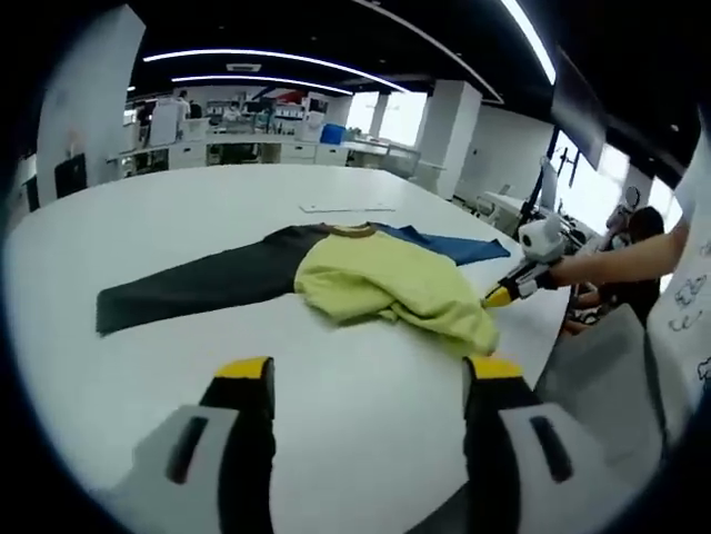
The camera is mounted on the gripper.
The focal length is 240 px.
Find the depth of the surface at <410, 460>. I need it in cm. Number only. 15
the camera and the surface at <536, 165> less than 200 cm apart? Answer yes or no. no
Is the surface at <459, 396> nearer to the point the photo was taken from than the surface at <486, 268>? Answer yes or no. yes
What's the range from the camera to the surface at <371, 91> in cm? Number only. 591
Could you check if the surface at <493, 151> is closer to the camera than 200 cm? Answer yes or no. no
